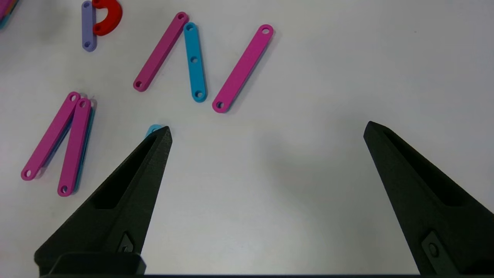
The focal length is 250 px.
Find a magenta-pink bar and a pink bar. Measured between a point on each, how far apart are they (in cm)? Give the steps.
Magenta-pink bar: at (83, 106), depth ≈ 33.8 cm
Pink bar: at (55, 129), depth ≈ 32.9 cm
Difference in the image plane ≈ 4.4 cm
Depth difference = 33.8 - 32.9 = 0.9 cm
Distance = sqrt(difference in the image plane^2 + depth difference^2) = sqrt(4.4^2 + 0.9^2) = 4.5 cm
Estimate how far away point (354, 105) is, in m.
0.291
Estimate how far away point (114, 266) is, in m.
0.062
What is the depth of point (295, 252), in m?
0.261
